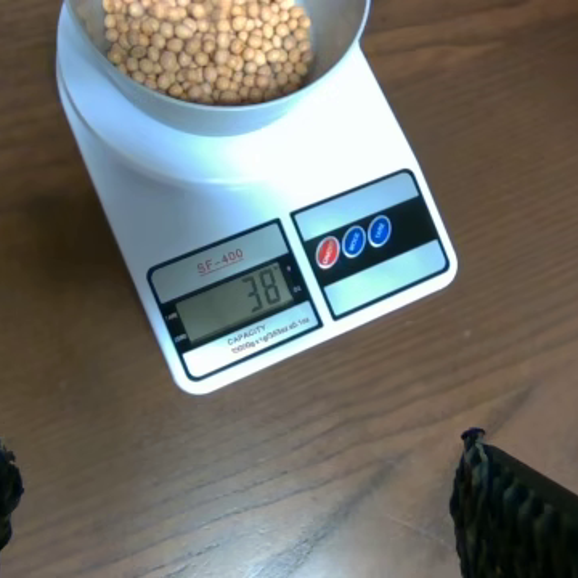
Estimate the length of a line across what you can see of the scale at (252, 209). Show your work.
Actual size ≈ 15.1 cm
Opposite edges: (104, 207), (391, 110)
Size in pixels = √((391 - 104)² + (207 - 110)²) = 303 px
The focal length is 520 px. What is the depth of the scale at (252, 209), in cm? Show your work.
Depth = focal length · actual size / size in pixels = 520 · 15.1 / 303 = 25.9 cm
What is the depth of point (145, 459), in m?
0.239
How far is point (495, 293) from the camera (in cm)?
27.6
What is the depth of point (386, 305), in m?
0.253
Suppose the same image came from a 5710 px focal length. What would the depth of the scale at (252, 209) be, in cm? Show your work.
Depth = focal length · actual size / size in pixels = 5710 · 15.1 / 303 = 284.6 cm
